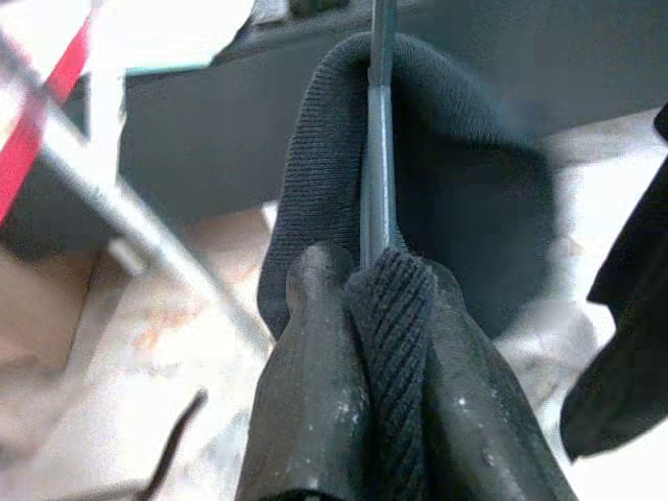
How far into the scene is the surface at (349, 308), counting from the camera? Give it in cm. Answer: 6.7 cm.
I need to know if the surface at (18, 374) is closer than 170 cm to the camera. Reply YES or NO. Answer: YES.
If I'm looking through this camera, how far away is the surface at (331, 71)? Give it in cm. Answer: 10.7 cm.
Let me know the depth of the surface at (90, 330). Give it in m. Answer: 1.022 m.
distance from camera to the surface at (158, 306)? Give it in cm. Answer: 104.8 cm.
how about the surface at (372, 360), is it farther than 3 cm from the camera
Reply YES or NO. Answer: YES.
